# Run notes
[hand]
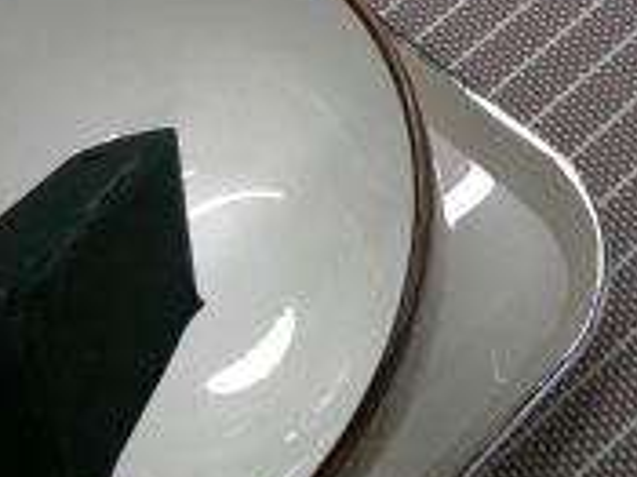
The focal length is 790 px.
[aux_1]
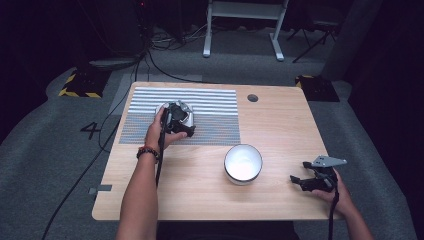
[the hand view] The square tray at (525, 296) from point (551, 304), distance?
6 mm.
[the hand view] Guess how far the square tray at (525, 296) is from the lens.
165 mm.
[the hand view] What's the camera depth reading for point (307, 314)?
182 mm.
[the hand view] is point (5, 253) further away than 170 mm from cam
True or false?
False.
